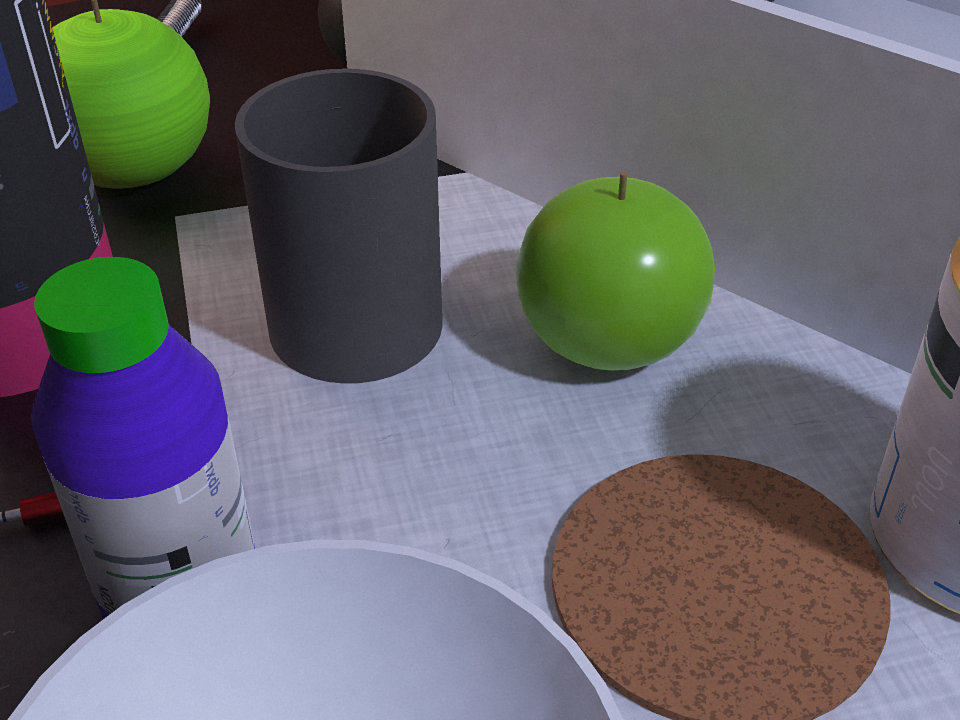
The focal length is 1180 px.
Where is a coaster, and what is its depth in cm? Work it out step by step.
Location: (720, 591)
Endpoints: (552, 587), (887, 587)
Size in pixels = 887 - 552 = 335 px
Actual size ≈ 10.4 cm
Distance from the camera = focal length × actual size / size in pixels = 1180 × 10.4 / 335 = 36.6 cm
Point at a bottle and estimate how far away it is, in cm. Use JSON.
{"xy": [133, 433], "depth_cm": 29.5}
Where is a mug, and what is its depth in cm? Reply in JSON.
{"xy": [345, 221], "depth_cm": 39.1}
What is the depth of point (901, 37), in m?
0.639
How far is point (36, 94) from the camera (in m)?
0.384
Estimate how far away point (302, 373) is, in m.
0.443
